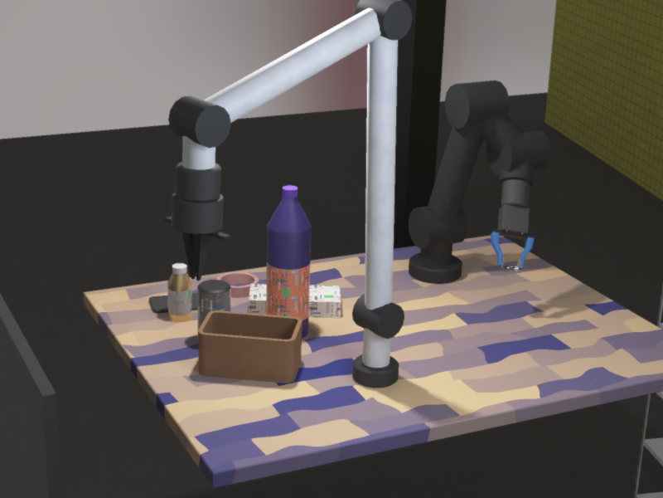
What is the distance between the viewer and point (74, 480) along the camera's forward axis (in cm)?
344.5

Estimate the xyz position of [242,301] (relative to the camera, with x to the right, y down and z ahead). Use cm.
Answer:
(-19.4, 11.5, 265.9)

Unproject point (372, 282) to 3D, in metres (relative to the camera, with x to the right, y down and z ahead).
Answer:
(0.075, 0.062, 2.235)

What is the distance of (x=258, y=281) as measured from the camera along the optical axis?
2709 millimetres

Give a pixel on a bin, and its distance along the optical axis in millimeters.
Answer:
(249, 350), 2285 millimeters

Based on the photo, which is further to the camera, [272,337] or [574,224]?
[574,224]

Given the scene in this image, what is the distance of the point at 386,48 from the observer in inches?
81.50

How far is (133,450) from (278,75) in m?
1.953

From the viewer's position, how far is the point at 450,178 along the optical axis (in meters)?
2.682

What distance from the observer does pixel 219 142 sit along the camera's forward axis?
1880mm

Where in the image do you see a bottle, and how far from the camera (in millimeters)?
[288,260], 2416 millimeters

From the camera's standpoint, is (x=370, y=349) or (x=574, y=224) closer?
(x=370, y=349)

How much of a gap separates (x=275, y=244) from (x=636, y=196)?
4041 mm

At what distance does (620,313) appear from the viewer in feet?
8.744

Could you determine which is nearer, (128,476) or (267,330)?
(267,330)

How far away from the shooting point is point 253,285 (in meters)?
2.652

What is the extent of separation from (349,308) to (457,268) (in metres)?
0.308

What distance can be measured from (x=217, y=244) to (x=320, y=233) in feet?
1.563

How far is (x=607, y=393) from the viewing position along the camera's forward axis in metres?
2.319
